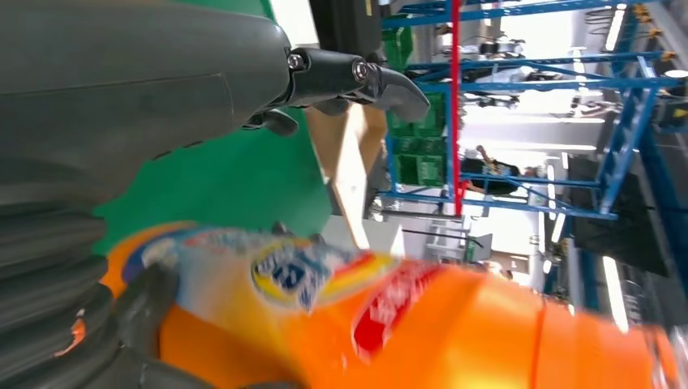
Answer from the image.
Operator: Determine whether the point at x=358, y=48 is positioned at a distance of less than 200 cm from the camera. True or false?
Robot: true
